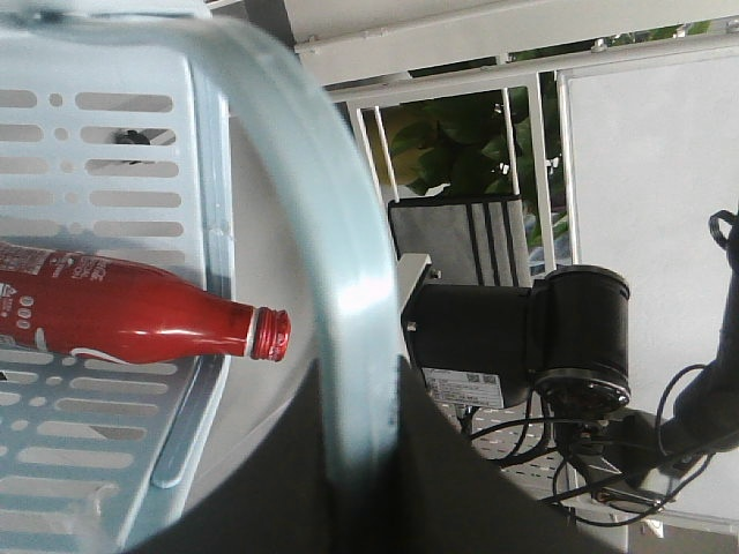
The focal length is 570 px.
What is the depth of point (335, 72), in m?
1.400
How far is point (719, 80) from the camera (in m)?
0.916
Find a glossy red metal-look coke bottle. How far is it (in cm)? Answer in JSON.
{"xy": [67, 302], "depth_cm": 27.2}
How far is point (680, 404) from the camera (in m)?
0.433
